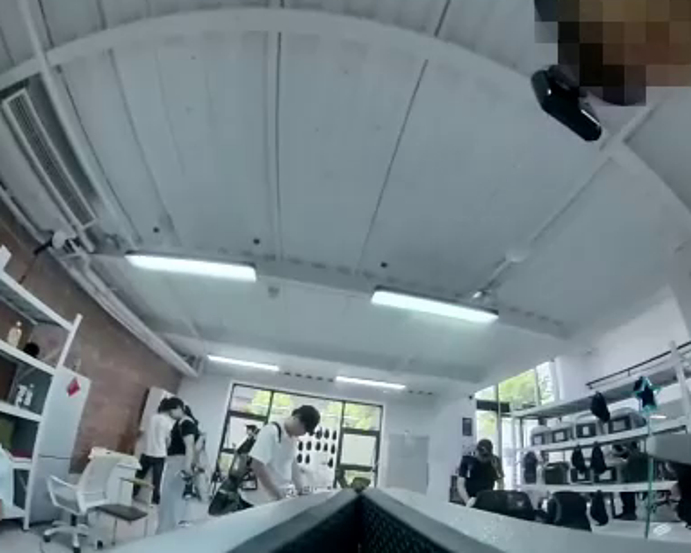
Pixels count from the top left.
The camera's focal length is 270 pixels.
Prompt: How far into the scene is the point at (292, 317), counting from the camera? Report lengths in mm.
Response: 3621

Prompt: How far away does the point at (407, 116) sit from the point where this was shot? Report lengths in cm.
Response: 154.7

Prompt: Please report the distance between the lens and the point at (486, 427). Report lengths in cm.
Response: 530.9

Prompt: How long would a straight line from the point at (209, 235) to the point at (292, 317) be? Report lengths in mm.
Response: 1576

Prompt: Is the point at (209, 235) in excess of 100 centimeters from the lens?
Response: Yep.

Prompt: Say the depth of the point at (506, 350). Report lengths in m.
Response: 3.572

